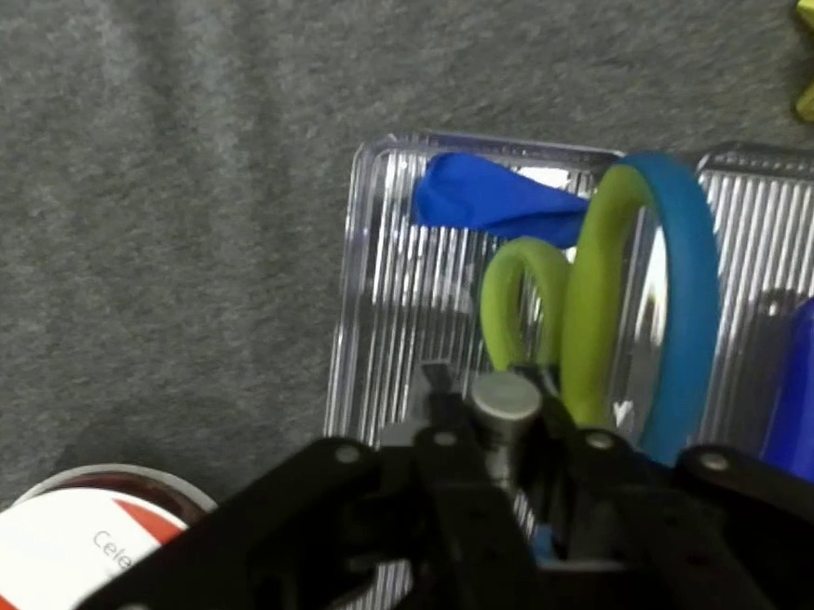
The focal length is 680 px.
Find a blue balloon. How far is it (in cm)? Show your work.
Position in the image: (485, 196)
Edge pixels: (494, 236), (505, 168)
Size in the image = √((505 − 494)² + (236 − 168)²) = 69 px
Actual size ≈ 2.2 cm
Distance from the camera = focal length × actual size ÷ size in the image = 680 × 2.2 ÷ 69 = 21.7 cm
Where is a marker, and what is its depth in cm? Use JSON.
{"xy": [508, 398], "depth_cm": 14.4}
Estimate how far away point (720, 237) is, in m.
0.23
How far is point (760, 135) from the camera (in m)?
0.23
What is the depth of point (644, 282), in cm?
22.1
